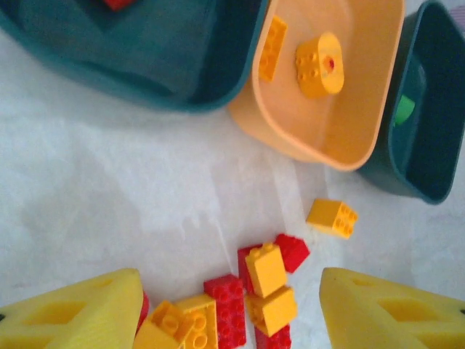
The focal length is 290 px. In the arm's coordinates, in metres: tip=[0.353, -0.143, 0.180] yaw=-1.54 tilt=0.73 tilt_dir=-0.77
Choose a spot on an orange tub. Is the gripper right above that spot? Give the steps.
Orange tub: pixel (290, 145)
Spot straight below the gripper: (121, 225)
Offset right in the picture: about 0.130 m
Offset up in the picture: about 0.065 m
Picture right, in the arm's axes = (cos(yaw), sin(yaw)) = (cos(-1.54), sin(-1.54)) = (0.031, -1.000)
Picture up, in the arm's axes = (-sin(yaw), cos(yaw)) = (1.000, 0.031)
Move = offset right * picture right + offset up * picture up = 0.130 * (0.031, -1.000) + 0.065 * (1.000, 0.031) = (0.069, -0.128) m
Goal = tip + move = (0.353, -0.143) + (0.069, -0.128) = (0.422, -0.271) m
Length of the move = sqrt(0.069^2 + (-0.128)^2) = 0.145 m
Lined up (within 0.02 m)? 0.145 >= 0.02, so no
